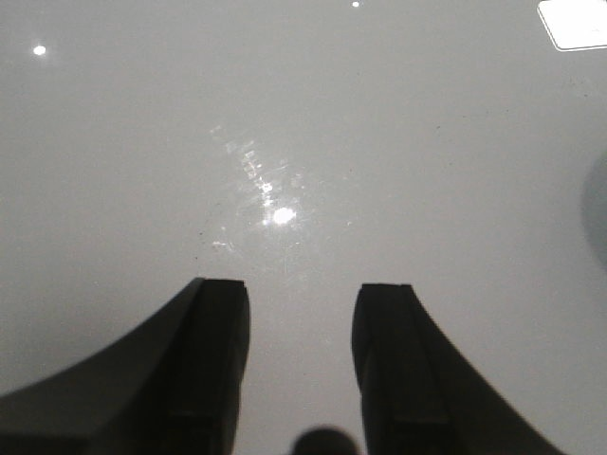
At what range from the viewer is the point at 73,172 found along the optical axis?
404mm

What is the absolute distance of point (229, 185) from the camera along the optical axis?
15.22 inches

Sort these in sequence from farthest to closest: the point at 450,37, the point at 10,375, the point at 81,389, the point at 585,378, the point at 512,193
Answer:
the point at 450,37 > the point at 512,193 > the point at 10,375 > the point at 585,378 > the point at 81,389

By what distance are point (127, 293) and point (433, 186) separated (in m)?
0.249

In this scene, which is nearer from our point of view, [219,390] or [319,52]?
[219,390]

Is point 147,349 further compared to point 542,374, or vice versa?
point 542,374

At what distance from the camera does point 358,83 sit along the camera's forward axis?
43.6 cm

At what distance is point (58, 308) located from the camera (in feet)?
1.119

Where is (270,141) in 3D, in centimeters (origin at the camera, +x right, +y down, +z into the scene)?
(-2.9, -5.7, 40.8)

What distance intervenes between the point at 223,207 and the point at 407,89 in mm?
200

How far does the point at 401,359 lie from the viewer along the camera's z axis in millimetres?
87

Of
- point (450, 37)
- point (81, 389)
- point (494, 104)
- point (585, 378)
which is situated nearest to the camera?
point (81, 389)

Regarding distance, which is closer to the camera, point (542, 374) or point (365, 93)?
point (542, 374)

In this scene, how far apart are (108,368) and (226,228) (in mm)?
291

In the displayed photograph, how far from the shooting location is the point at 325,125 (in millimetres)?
413

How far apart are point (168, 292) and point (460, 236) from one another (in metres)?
0.220

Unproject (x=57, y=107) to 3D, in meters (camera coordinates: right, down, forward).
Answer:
(-0.235, -0.094, 0.447)

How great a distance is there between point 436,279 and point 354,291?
0.060m

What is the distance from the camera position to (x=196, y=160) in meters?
0.402

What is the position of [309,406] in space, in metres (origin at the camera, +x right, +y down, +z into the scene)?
(0.003, 0.127, 0.296)

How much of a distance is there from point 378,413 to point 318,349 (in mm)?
237

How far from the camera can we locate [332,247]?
0.351 m

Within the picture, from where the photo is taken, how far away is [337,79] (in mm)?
441
